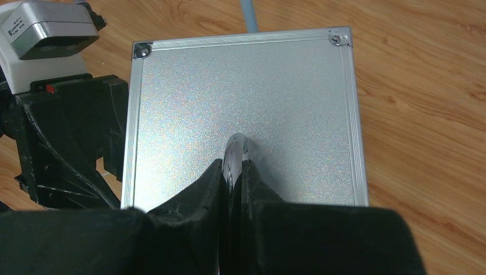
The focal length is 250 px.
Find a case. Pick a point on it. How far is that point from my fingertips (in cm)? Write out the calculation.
Where the fingertips would meet: at (230, 165), depth ≈ 14.9 cm
Case: at (262, 85), depth ≈ 16.3 cm
Ahead = object depth − fingertip depth = 16.3 − 14.9 = 1.4 cm
Right of the fingertips ≈ 2.0 cm
Down from the fingertips ≈ -5.1 cm
Straight-line distance = √(ahead² + right² + down²) = √(1.4² + 2.0² + (-5.1)²) = 5.7 cm
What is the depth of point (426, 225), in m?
0.281
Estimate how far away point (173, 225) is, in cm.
4.9
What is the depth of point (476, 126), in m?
0.296
